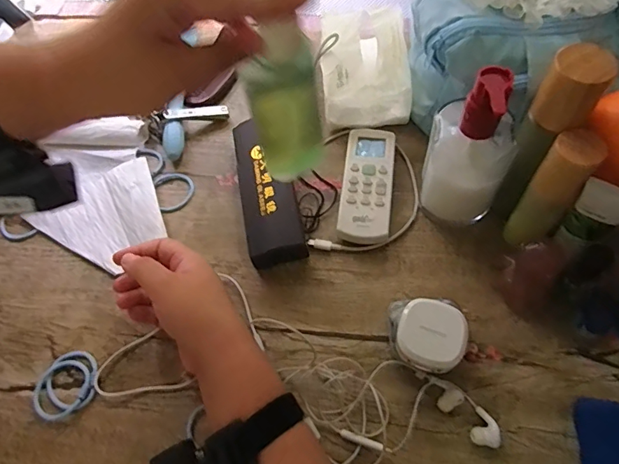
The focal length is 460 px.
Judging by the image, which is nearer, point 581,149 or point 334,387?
point 581,149

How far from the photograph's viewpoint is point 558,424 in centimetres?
36.6

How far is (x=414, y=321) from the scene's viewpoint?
36.2 cm

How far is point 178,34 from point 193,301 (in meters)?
0.189

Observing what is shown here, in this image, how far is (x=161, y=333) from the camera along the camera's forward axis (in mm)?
422

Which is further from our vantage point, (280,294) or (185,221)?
(185,221)

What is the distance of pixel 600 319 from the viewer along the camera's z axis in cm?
38.0

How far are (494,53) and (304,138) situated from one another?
163 mm

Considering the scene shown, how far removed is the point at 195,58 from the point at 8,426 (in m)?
0.346

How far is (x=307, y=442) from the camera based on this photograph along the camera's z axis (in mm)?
312

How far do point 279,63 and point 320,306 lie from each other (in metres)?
0.223

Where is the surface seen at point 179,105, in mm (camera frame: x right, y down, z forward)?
(-153, -150, 535)

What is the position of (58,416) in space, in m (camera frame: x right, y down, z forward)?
(-0.207, 0.152, 0.385)

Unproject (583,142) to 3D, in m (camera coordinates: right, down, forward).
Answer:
(0.192, -0.064, 0.326)

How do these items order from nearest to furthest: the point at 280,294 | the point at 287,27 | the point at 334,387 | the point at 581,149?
the point at 287,27
the point at 581,149
the point at 334,387
the point at 280,294

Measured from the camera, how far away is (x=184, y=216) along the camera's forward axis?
0.476 m

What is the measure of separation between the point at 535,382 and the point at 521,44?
0.266m

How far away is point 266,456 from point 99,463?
0.527ft

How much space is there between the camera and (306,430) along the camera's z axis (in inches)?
12.47

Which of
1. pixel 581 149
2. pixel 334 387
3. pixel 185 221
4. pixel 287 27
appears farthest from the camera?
pixel 185 221

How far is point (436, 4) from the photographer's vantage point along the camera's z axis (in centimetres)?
37.9

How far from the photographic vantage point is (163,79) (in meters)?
0.259

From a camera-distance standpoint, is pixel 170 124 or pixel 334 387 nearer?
pixel 334 387
